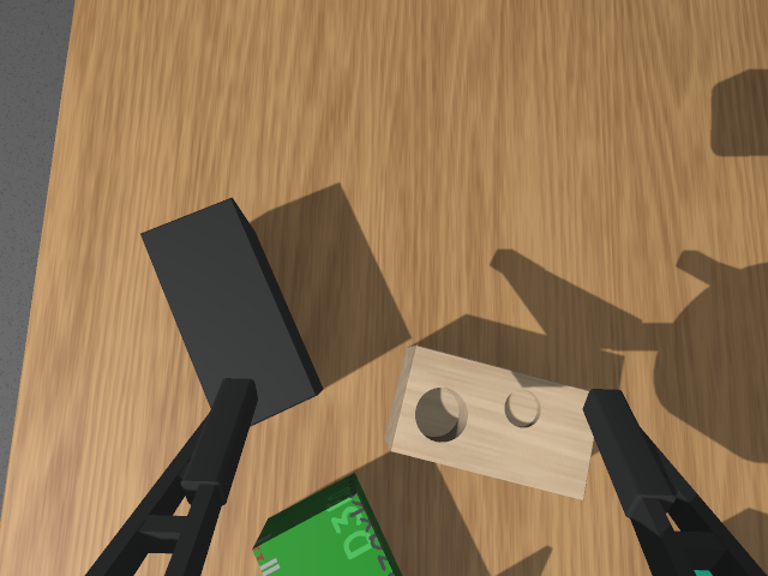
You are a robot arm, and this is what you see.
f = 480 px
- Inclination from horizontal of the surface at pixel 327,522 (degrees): 0°
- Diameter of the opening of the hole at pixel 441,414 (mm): 26 mm
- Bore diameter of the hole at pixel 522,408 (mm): 18 mm
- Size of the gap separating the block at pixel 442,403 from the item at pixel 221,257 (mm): 40 mm
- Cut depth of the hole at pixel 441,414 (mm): 19 mm
